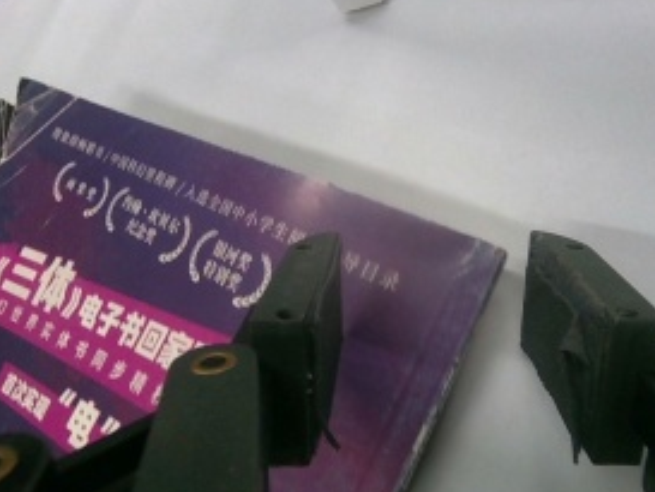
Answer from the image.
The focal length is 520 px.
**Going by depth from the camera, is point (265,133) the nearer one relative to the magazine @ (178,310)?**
no

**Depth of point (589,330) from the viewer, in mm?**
Depth: 66 mm.

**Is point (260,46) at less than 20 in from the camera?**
yes

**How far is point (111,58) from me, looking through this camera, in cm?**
Its depth is about 24.8 cm.

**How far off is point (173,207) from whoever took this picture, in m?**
The depth is 0.152 m.

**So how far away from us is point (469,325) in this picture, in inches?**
I'd say 3.5 in.

